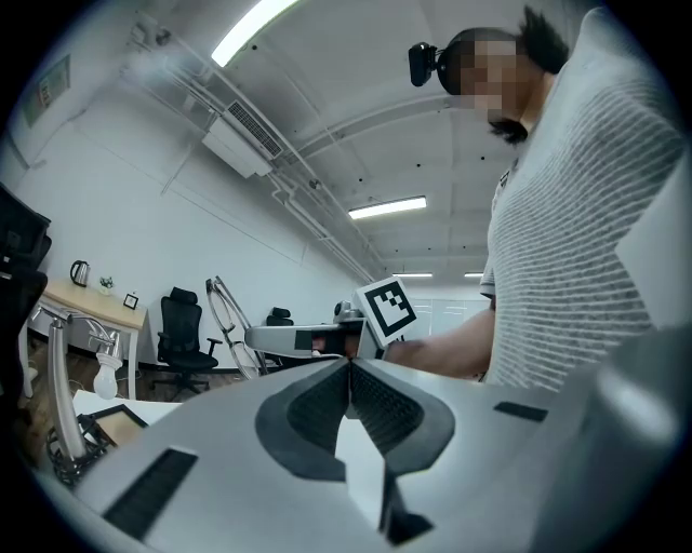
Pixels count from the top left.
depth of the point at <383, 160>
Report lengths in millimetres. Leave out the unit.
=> 2294
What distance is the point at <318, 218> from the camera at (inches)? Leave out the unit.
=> 129.5
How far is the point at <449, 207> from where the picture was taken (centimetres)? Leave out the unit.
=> 291.5
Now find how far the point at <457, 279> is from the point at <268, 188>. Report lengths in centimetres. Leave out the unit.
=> 600.3
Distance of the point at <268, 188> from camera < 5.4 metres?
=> yes
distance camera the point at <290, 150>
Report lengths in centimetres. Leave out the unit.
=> 208.1
